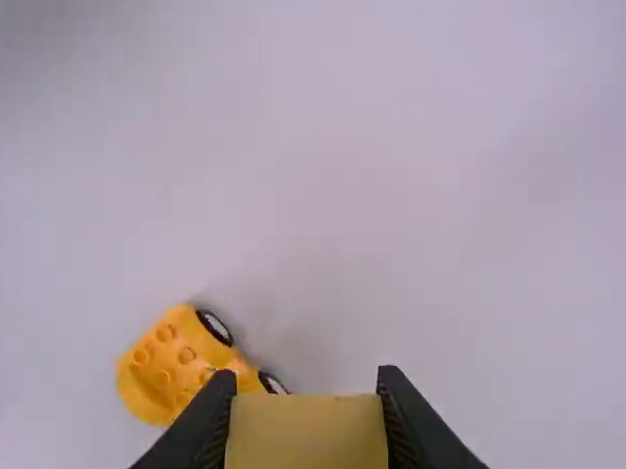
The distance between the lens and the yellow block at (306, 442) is 8.0 centimetres.
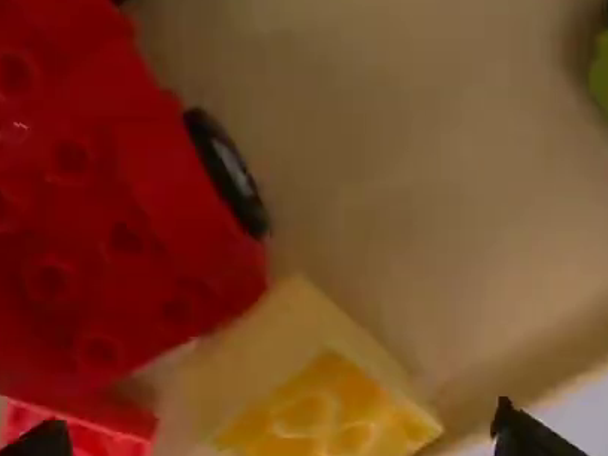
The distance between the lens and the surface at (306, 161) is 12.3 centimetres.
